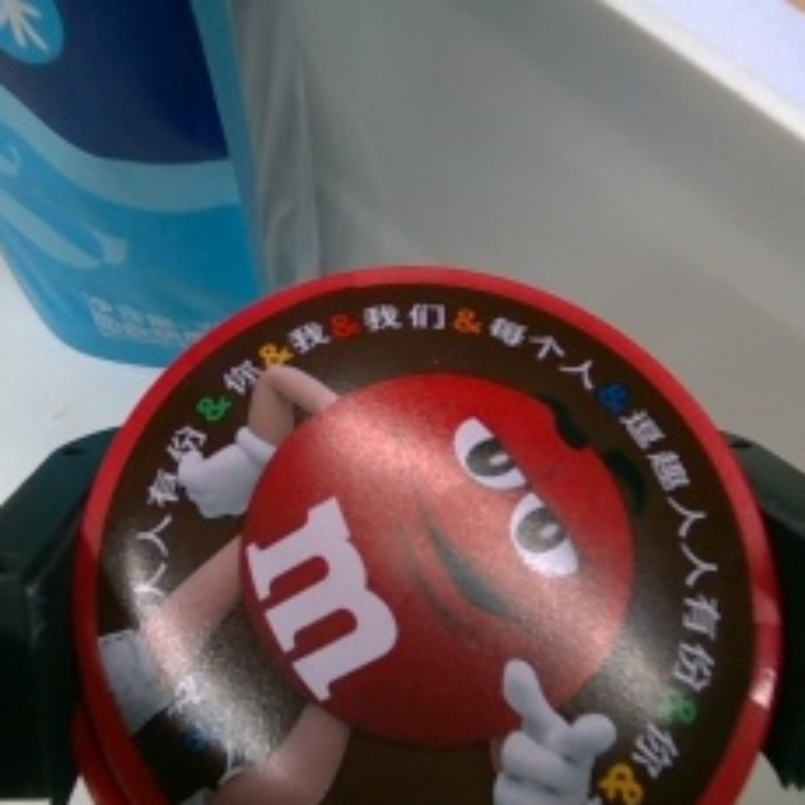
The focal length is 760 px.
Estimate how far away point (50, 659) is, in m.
0.068
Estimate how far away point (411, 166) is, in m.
0.163
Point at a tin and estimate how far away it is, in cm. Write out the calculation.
Pixel: (425, 572)
Edges: (82, 551), (768, 551)
Apparent size = 768 - 82 = 686 px
Actual size: about 6.6 cm
Distance = focal length * actual size / apparent size = 760 * 6.6 / 686 = 7.3 cm
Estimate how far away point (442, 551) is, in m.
0.072
